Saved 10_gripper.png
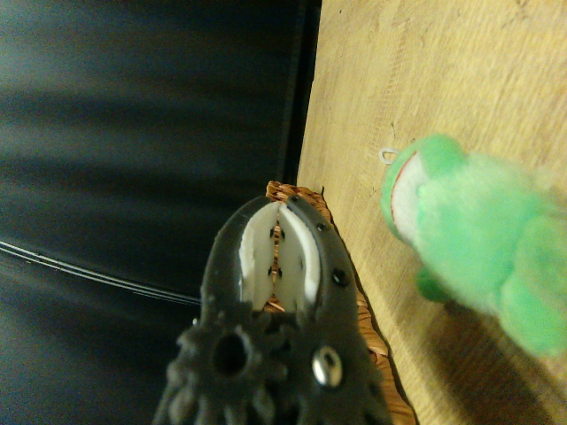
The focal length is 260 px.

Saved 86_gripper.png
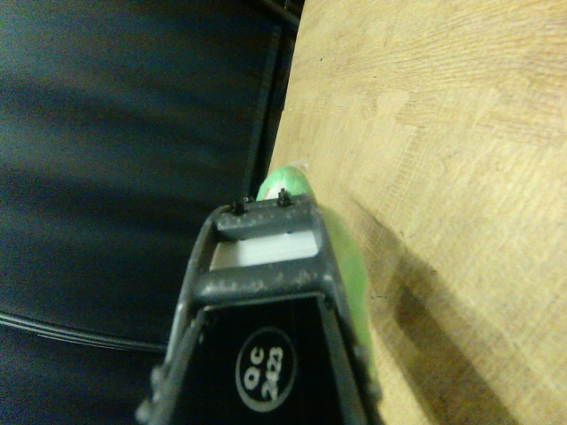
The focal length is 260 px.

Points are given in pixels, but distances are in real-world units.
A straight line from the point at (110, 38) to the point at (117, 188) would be 25.0 cm long.
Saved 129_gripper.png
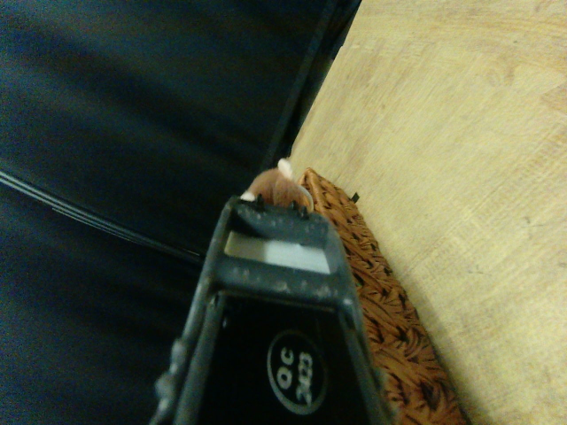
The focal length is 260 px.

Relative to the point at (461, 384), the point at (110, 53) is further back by 27.1 cm.
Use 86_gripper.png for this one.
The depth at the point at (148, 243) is 52.6 cm.
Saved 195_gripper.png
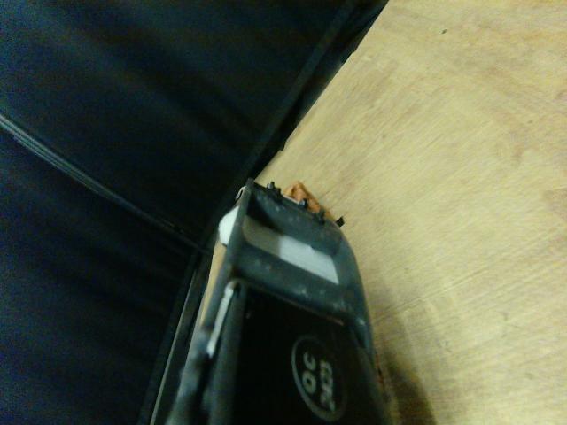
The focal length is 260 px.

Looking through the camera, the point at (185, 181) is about 55.3 cm away.
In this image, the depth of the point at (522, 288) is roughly 16.4 cm.
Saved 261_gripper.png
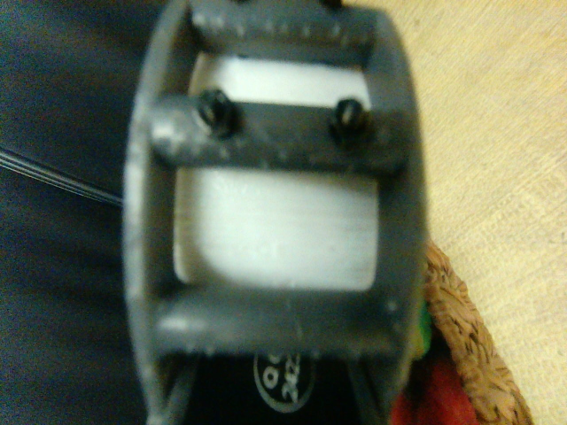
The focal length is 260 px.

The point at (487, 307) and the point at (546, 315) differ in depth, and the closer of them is the point at (546, 315).
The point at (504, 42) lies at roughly 17.6 cm from the camera.
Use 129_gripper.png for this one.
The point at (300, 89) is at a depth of 50.9 cm.
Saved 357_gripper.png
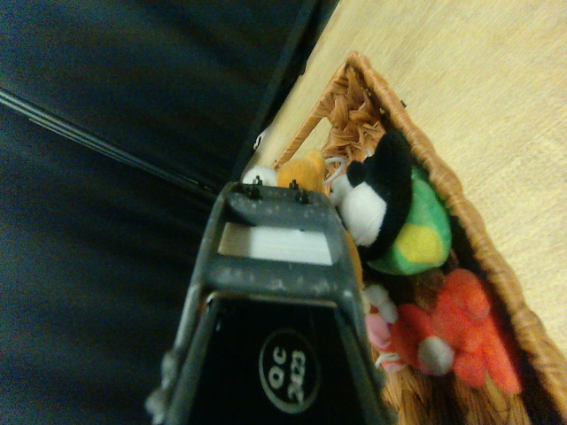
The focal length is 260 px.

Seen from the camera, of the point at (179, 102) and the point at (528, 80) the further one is the point at (179, 102).
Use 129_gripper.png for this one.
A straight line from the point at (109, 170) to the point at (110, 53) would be 19.9 cm long.
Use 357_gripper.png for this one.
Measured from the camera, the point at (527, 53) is 17.7 cm away.
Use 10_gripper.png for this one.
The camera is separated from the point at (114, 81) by 54.1 cm.
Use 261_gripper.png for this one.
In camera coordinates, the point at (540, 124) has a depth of 14.9 cm.
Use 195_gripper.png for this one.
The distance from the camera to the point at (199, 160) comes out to 53.1 cm.
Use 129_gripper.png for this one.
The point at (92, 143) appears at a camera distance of 49.2 cm.
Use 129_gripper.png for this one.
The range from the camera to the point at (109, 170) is 51.9 cm.
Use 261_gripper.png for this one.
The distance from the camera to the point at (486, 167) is 16.9 cm.
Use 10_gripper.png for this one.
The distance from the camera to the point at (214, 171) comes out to 56.6 cm.
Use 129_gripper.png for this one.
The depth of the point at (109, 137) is 49.1 cm.
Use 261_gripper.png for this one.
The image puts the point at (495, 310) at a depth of 14.7 cm.
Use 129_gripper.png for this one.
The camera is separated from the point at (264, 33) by 46.0 cm.
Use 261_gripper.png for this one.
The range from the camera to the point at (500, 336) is 14.2 cm.
